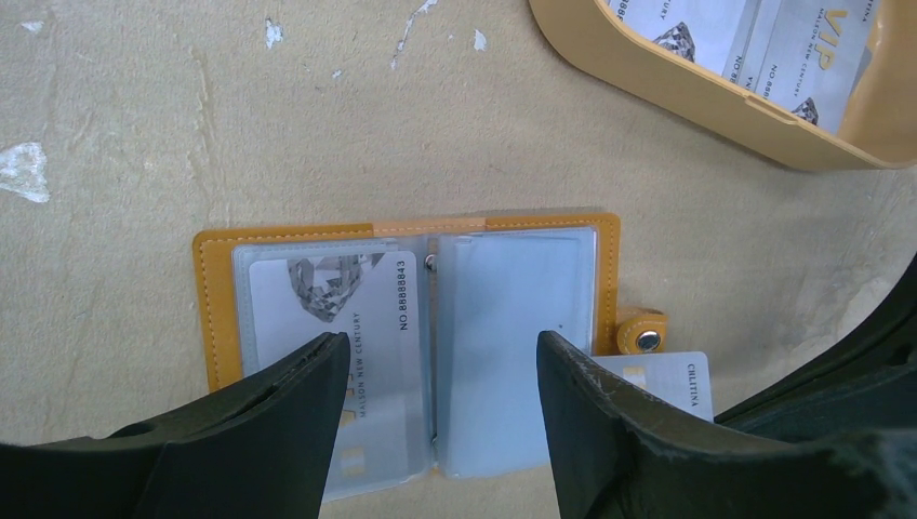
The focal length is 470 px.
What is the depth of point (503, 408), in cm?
18.3
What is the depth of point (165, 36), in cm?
14.2
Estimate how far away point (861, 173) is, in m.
0.237
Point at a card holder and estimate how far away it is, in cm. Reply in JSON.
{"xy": [443, 291], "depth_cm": 16.9}
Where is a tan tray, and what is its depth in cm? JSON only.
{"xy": [867, 124], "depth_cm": 21.4}
